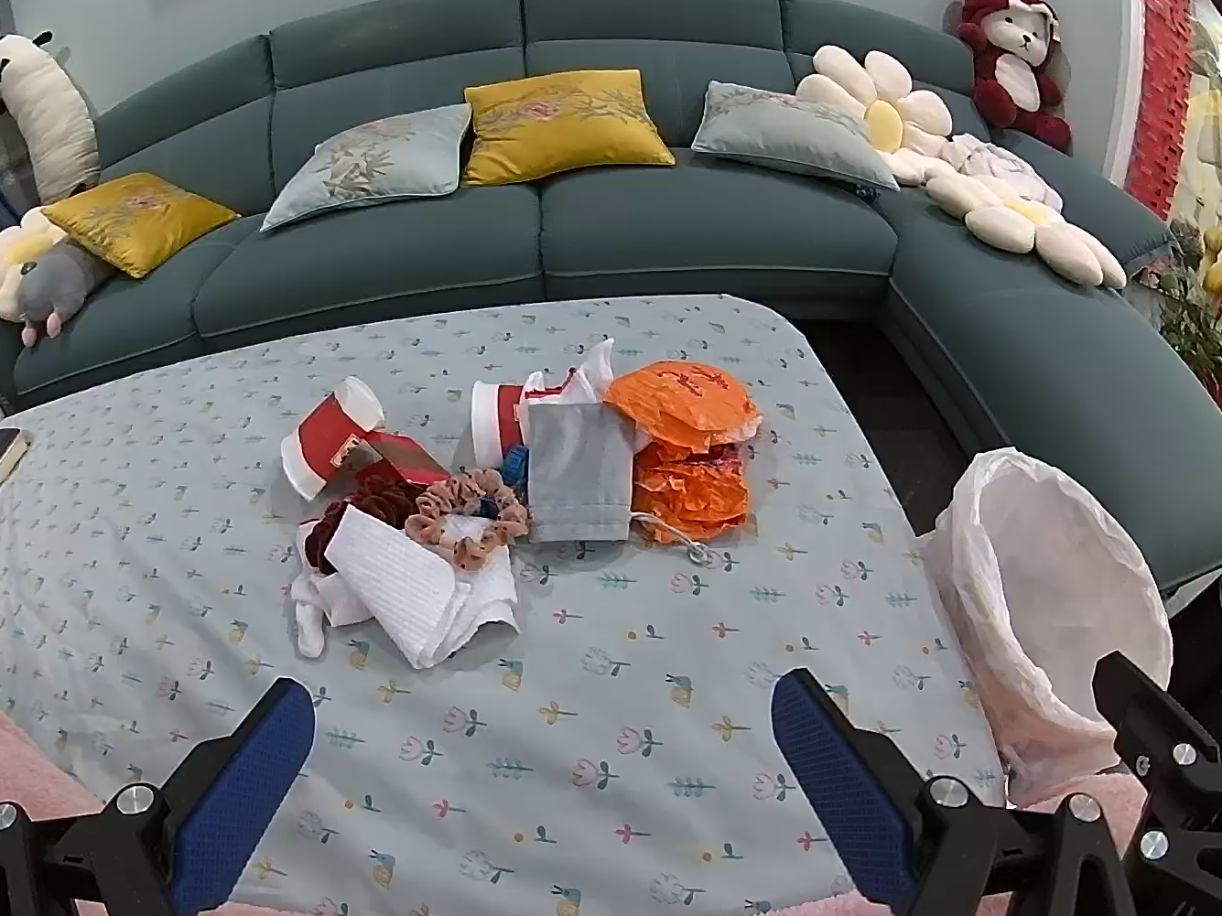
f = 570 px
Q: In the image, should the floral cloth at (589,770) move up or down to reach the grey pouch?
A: up
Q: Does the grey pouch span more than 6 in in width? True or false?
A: false
